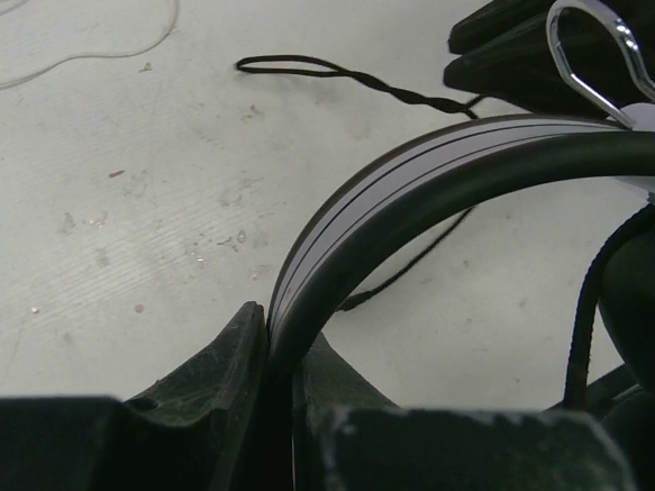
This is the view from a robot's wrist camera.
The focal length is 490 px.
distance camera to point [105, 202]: 38.0 cm.
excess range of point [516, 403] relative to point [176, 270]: 6.0 cm.
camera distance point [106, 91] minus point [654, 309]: 26.2 cm.
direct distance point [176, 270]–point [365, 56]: 25.2 cm.
